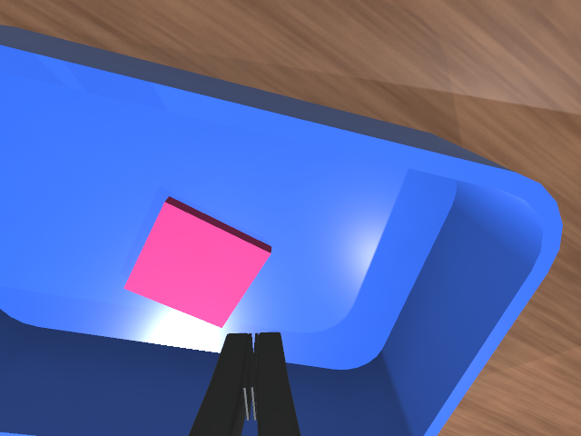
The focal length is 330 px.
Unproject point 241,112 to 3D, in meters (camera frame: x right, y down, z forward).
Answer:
(-0.015, -0.032, 0.101)

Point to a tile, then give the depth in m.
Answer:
(196, 263), 0.190 m

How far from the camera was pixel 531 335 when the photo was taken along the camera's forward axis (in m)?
0.240

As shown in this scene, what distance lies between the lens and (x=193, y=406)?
7.61 inches

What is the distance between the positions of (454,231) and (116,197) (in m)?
0.186

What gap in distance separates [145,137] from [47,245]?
0.299 ft

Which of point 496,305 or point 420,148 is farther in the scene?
point 496,305

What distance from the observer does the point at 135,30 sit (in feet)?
0.489

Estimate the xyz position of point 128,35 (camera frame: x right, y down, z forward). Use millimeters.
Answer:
(-74, -83, 150)

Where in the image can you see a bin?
(338, 227)

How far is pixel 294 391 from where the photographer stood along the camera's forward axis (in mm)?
218

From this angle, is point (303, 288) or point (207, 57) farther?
point (303, 288)

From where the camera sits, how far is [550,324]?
236 millimetres

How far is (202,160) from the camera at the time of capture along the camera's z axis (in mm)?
173

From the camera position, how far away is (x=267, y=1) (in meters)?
0.146

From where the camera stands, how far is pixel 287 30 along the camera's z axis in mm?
151

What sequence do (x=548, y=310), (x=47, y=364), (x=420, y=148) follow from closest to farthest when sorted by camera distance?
1. (x=420, y=148)
2. (x=47, y=364)
3. (x=548, y=310)

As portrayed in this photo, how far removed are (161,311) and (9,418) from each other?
8.5 centimetres

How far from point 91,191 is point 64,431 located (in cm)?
12.3
